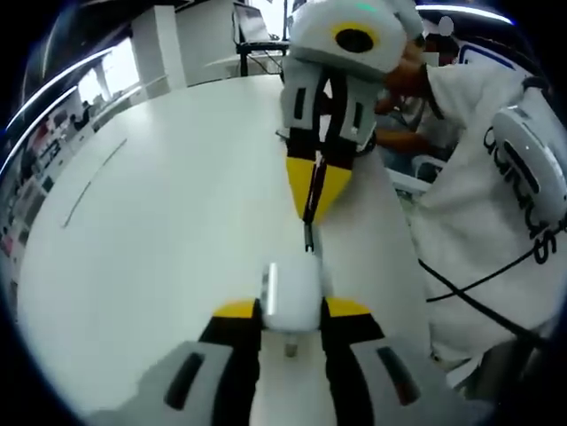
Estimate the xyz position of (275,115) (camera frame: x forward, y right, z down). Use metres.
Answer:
(0.312, -0.021, -0.177)

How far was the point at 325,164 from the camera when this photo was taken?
139 mm

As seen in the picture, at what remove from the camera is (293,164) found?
0.136m

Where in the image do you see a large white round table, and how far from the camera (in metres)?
[168, 222], 0.172 metres

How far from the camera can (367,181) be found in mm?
200

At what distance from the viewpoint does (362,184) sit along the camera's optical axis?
7.77 inches

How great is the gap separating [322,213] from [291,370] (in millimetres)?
124

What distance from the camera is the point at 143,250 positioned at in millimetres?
150

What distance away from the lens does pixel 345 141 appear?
5.26 inches

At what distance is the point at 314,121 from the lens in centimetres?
13.3

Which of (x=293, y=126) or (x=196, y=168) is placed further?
(x=196, y=168)

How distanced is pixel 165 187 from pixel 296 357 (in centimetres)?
23.6

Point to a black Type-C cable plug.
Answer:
(308,238)

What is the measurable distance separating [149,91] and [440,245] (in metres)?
4.024

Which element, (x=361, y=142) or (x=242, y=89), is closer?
(x=361, y=142)

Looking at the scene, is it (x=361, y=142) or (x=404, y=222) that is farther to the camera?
(x=404, y=222)

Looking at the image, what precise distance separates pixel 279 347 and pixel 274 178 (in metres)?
0.165

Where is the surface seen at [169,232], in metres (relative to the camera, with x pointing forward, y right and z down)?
(0.164, -0.121, 0.021)

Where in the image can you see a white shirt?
[495,177]

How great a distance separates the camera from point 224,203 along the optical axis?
185mm

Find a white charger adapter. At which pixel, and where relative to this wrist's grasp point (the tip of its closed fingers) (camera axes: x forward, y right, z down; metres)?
(291,296), offset (-0.029, 0.005, -0.004)
